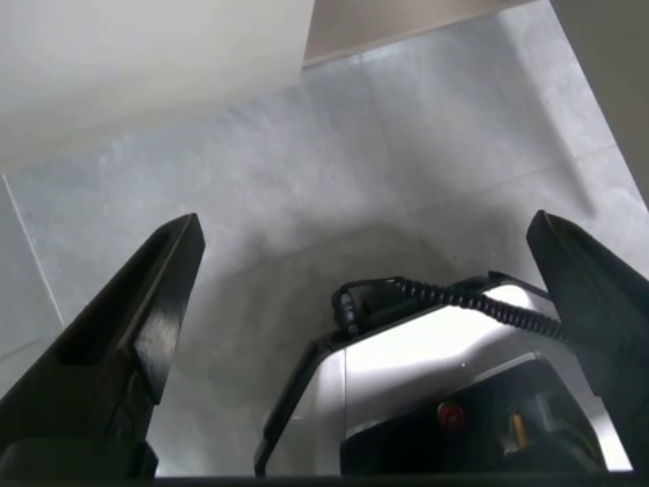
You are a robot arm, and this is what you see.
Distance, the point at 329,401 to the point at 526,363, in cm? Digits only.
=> 23.1
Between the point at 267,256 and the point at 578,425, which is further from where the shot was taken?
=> point at 267,256
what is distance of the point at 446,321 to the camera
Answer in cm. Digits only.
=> 47.1
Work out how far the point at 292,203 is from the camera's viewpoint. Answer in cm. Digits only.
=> 69.4
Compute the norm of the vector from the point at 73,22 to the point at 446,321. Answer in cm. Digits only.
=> 41.6
